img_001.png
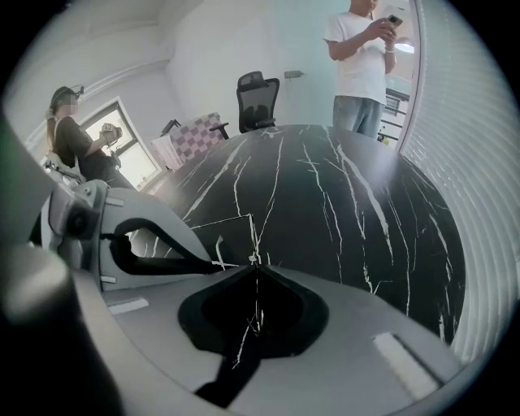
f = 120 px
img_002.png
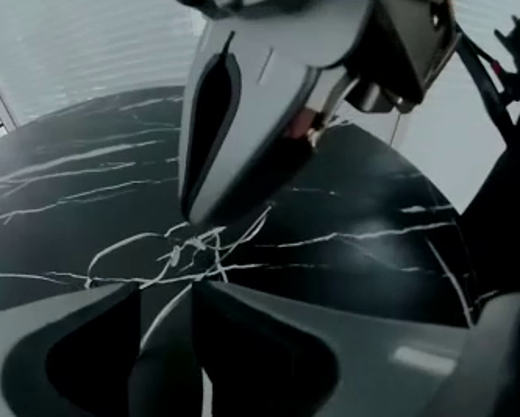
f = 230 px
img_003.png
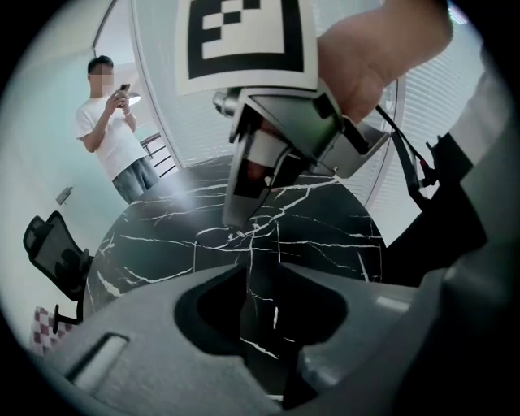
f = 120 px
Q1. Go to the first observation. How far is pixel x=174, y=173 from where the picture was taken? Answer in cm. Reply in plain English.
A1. Seen from the camera, pixel x=174, y=173 lies at a depth of 38.2 cm.

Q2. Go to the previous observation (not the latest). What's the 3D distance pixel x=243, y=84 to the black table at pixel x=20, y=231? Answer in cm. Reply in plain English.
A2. Taking depth into account, pixel x=243, y=84 and the black table at pixel x=20, y=231 are 24.6 cm apart.

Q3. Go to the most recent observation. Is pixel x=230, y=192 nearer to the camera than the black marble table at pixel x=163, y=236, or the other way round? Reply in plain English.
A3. Of the two, the black marble table at pixel x=163, y=236 and pixel x=230, y=192, the one nearest the camera is pixel x=230, y=192.

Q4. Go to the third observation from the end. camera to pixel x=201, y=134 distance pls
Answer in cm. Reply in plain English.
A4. From where the picture was taken, pixel x=201, y=134 is about 109.8 cm away.

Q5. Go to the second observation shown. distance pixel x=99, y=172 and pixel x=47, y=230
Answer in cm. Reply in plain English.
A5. Straight-line distance, pixel x=99, y=172 to pixel x=47, y=230: 9.1 cm.

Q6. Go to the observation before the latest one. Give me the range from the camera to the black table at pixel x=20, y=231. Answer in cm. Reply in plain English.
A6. The camera sees the black table at pixel x=20, y=231 at a depth of 15.4 cm.

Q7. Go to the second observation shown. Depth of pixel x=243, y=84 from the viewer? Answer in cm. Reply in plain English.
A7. The range from the camera to pixel x=243, y=84 is 9.8 cm.

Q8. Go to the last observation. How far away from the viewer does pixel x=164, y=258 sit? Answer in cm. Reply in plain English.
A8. Seen from the camera, pixel x=164, y=258 lies at a depth of 19.0 cm.

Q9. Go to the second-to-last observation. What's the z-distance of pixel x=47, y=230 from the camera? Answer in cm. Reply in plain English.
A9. Pixel x=47, y=230 lies at roughly 16.2 cm from the camera.

